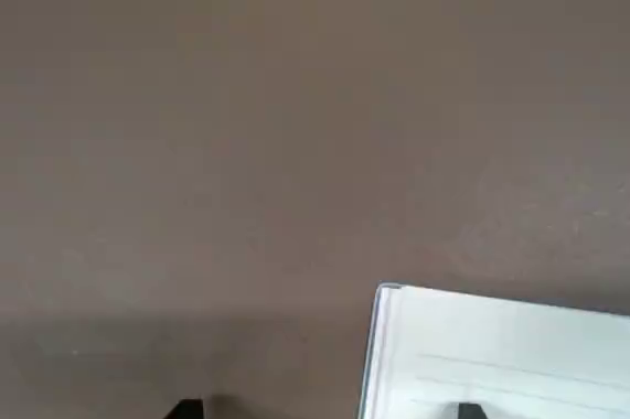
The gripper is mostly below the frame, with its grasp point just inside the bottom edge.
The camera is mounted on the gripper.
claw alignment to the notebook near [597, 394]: 8.8cm right; 1.1cm up.
